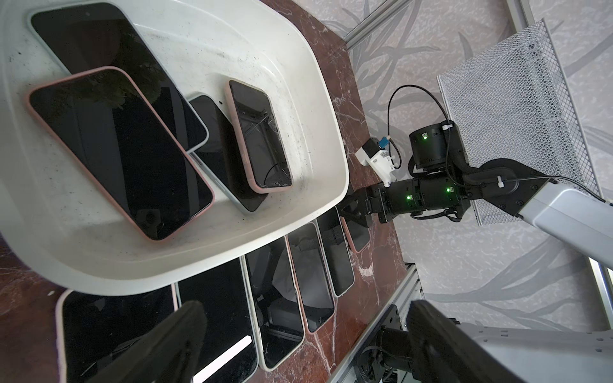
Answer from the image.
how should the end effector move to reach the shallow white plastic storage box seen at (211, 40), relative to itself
0.131 meters to the left, 0.128 meters up and 0.296 meters forward to reach the shallow white plastic storage box.
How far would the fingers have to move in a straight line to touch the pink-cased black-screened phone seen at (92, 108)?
That's about 0.234 meters.
